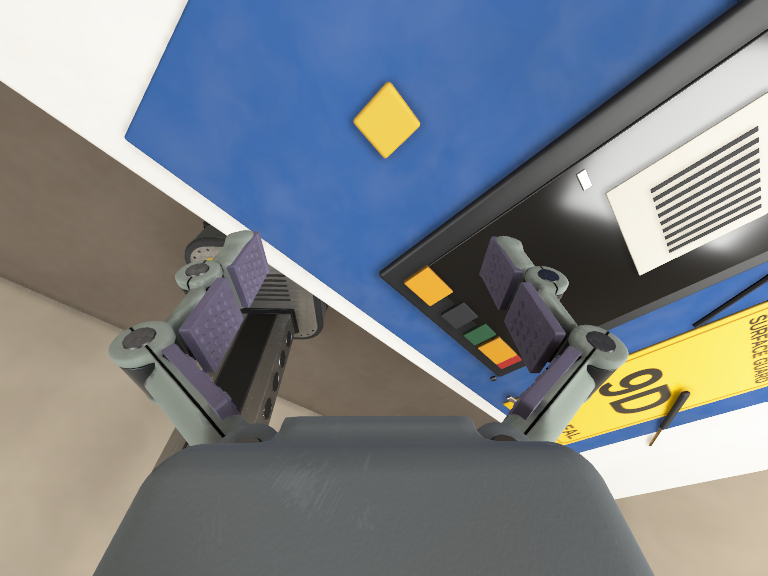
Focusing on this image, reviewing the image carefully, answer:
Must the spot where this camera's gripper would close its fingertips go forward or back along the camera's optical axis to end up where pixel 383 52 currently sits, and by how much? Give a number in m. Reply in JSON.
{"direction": "forward", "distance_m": 0.065}

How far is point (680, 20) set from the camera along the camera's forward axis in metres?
0.197

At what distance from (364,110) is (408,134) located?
39mm

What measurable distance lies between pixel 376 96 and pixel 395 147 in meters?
0.039

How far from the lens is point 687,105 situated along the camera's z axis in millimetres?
218

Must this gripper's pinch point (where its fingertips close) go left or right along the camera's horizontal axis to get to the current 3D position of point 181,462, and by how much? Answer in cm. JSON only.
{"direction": "left", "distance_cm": 2.8}

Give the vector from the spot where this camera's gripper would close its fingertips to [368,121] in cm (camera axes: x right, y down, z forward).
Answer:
(-0.9, -11.5, 8.8)

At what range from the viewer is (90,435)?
3.887 feet

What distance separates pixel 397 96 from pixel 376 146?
39 mm

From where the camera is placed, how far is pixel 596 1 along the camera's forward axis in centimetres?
19.0

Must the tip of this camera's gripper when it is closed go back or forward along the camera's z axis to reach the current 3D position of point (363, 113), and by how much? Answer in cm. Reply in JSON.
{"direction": "forward", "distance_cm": 8.4}

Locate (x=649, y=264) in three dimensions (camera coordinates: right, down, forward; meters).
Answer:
(0.291, -0.026, 0.312)

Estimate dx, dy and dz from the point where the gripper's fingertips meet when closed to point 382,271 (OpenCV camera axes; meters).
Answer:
(0.002, -0.001, 0.183)

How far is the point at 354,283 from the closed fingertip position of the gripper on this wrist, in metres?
0.205

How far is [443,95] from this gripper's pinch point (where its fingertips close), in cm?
16.4

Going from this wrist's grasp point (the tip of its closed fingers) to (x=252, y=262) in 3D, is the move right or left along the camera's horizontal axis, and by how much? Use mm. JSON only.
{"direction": "left", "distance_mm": 53}

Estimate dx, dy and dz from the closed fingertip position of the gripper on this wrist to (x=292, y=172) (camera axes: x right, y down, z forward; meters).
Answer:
(-0.079, -0.087, 0.118)

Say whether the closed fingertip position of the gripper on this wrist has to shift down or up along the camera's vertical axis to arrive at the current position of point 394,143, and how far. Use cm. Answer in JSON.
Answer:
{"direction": "up", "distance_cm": 10.3}

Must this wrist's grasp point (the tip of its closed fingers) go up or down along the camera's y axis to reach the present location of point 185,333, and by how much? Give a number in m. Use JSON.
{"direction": "down", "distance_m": 0.031}

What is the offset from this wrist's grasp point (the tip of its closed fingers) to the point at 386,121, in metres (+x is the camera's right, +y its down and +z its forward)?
(0.006, -0.115, 0.088)
